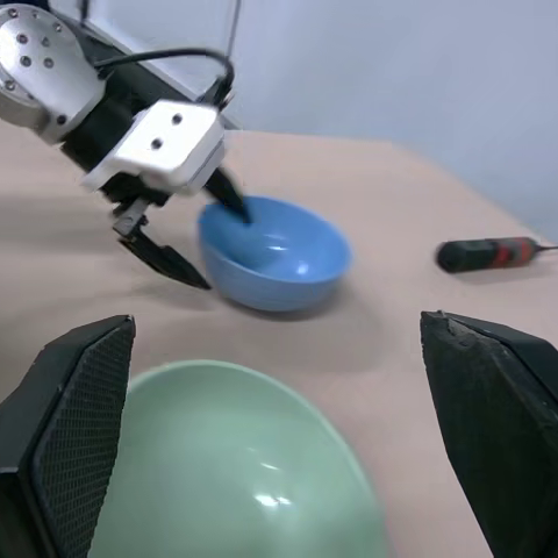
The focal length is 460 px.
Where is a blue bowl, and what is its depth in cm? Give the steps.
Pixel: (283, 262)
Edge pixels: (202, 254), (350, 254)
Apparent span = 350 - 202 = 148 px
Physical span: about 12.4 cm
Distance from the camera = focal length * physical span / apparent span = 460 * 12.4 / 148 = 38.5 cm
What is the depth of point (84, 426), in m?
0.072
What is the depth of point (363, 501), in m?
0.224
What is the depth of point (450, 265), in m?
0.491
